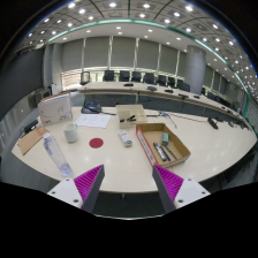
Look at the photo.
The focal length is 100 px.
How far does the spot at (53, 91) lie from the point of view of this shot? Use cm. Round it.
Close to 316 cm.
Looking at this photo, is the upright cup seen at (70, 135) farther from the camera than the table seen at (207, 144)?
no
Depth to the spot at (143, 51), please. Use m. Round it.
The camera is 4.06 m from the spot at (143, 51).
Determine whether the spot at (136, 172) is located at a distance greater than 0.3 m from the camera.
yes
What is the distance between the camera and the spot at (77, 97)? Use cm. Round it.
Approximately 360 cm.
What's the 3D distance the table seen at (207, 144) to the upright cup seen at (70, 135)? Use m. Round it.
Approximately 1.04 m.
